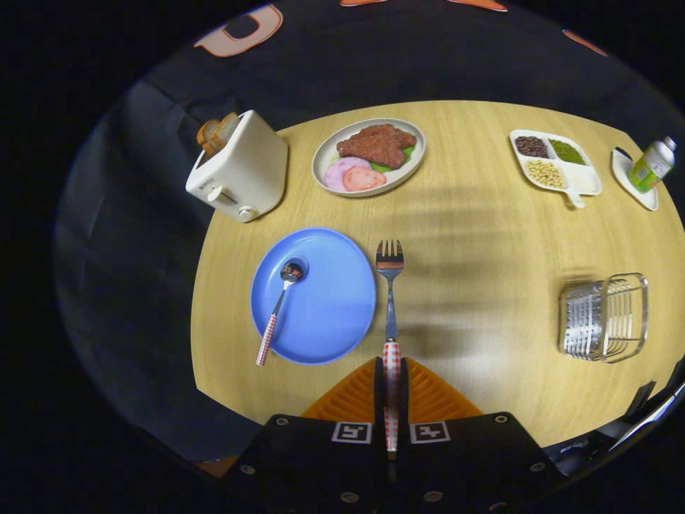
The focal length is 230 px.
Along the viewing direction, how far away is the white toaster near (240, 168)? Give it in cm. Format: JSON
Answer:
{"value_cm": 32.5}
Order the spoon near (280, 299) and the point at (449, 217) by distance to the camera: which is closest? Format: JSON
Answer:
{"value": "point at (449, 217)"}
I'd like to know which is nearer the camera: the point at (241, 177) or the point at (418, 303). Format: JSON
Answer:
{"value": "point at (418, 303)"}
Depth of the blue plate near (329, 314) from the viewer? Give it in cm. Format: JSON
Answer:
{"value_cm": 31.3}
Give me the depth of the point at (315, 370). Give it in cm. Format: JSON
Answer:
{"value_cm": 30.3}
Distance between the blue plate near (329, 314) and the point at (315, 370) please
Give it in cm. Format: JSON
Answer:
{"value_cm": 10.1}
